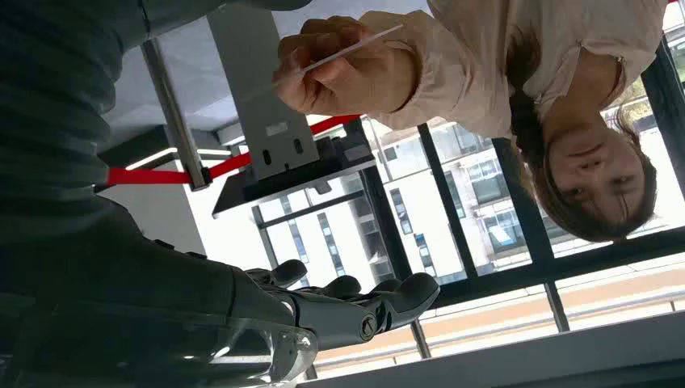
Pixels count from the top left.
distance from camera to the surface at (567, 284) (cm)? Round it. 315 cm
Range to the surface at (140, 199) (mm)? 2963 mm
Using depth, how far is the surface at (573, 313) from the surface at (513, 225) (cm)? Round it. 95 cm
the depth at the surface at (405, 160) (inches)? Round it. 137 in
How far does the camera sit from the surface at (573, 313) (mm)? 3143 mm
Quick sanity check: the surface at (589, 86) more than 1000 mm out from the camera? no
